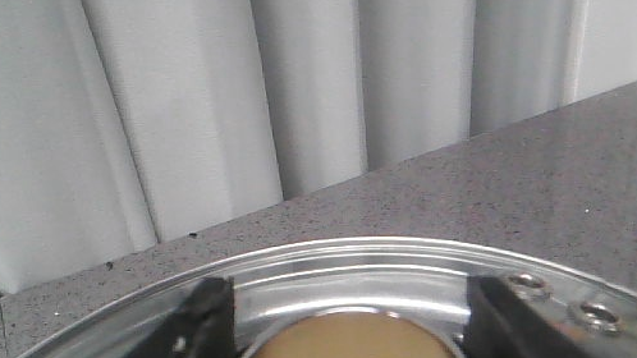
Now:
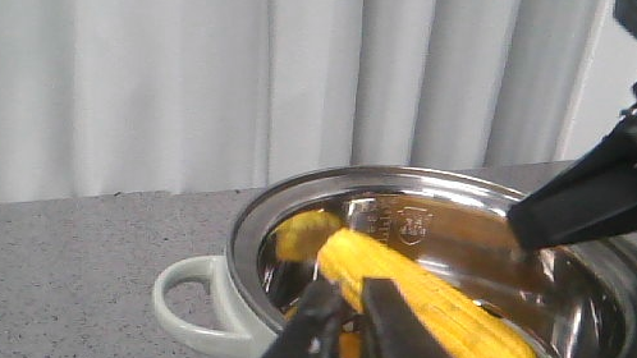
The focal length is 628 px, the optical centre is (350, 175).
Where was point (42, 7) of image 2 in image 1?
out of view
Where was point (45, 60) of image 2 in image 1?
out of view
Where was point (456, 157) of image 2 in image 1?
[431, 134]
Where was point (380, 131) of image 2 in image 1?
[315, 123]
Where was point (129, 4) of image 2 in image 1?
out of view
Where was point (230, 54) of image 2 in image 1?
[25, 67]
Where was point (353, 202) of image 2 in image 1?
out of view
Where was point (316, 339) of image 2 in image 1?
on the gripper
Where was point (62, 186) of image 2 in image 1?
out of view
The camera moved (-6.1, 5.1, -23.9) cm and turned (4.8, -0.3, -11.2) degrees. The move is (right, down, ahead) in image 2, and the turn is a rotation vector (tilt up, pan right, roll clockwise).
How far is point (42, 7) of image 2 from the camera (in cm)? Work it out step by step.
Match in image 1: out of view, so can't triangulate
Depth ≈ 56.8 cm
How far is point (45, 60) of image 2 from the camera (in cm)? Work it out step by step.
Match in image 1: out of view, so can't triangulate
Depth ≈ 58.6 cm
